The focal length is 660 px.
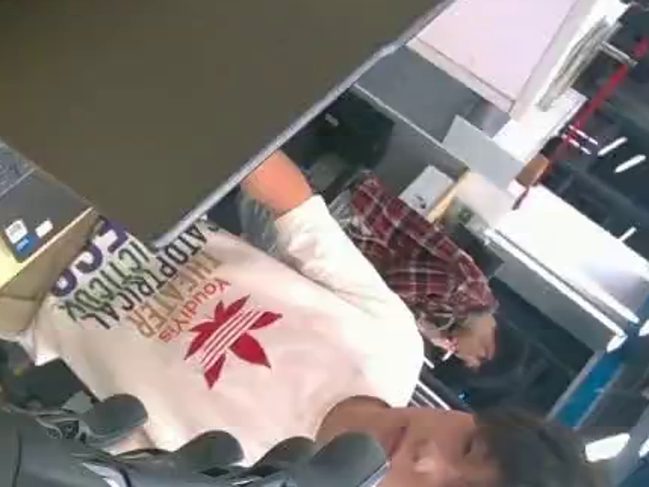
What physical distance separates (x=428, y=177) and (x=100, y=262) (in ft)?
7.570

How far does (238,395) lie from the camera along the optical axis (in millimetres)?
881

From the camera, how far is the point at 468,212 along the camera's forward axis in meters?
3.231

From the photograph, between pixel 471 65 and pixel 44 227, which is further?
pixel 471 65

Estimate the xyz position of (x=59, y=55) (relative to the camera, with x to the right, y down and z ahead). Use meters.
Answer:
(-0.143, -0.102, 0.343)

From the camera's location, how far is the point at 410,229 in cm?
251.3

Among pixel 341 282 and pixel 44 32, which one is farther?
pixel 341 282

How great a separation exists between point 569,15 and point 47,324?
0.768 m

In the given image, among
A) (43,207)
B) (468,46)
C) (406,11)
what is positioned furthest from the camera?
(468,46)

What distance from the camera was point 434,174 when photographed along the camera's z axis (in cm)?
309.2

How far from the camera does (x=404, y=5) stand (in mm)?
315

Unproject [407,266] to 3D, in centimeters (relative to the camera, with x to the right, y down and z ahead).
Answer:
(30.0, 9.3, 253.8)

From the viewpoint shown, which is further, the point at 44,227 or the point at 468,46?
the point at 468,46

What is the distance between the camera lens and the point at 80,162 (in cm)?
28.3

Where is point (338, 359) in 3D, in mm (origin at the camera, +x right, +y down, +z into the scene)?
(16, 163, 924)

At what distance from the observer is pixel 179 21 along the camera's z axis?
0.341m

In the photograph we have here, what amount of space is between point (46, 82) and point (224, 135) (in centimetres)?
12.0

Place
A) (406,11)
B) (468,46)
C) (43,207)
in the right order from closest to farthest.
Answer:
(406,11) < (43,207) < (468,46)

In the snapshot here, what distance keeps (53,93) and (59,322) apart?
0.674 metres

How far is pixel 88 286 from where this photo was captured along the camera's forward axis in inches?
36.55

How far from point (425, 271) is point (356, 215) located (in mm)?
333

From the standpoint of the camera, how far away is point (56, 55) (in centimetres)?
34.4

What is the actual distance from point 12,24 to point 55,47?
49mm
